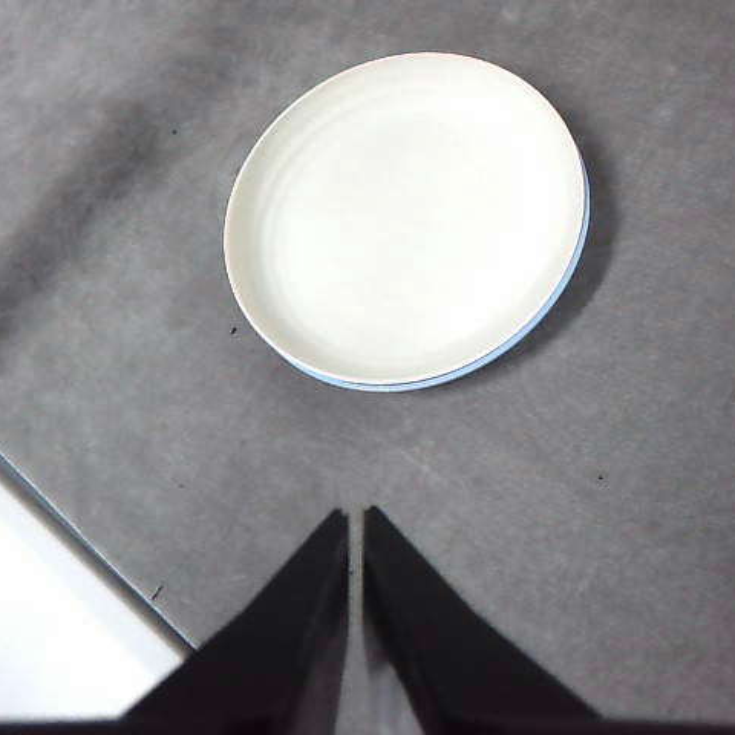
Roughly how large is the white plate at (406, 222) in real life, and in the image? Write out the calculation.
True size ≈ 19.9 cm
Edge pixels: (277, 350), (535, 91)
Size in pixels = √((535 − 277)² + (350 − 91)²) = 366 px
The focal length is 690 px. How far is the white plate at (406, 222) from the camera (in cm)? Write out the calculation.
Distance from the camera = focal length × true size ÷ size in pixels = 690 × 19.9 ÷ 366 = 37.5 cm
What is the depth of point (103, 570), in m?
0.40
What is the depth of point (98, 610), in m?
0.39
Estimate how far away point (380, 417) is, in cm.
37.7
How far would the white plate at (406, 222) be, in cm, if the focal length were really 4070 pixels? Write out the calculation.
Distance from the camera = focal length × true size ÷ size in pixels = 4070 × 19.9 ÷ 366 = 221.3 cm
